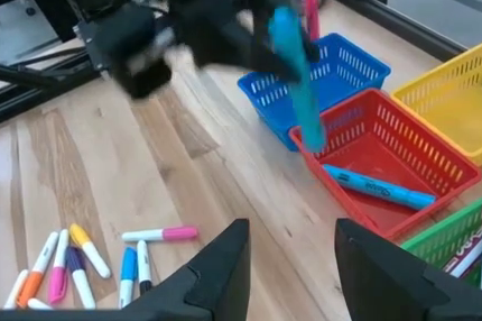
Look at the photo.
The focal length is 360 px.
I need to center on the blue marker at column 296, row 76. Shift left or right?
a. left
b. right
b. right

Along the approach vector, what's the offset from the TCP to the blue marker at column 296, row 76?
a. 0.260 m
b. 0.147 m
b. 0.147 m

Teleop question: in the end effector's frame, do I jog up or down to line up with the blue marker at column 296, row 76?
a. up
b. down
a. up

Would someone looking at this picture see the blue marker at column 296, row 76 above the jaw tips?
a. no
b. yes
b. yes

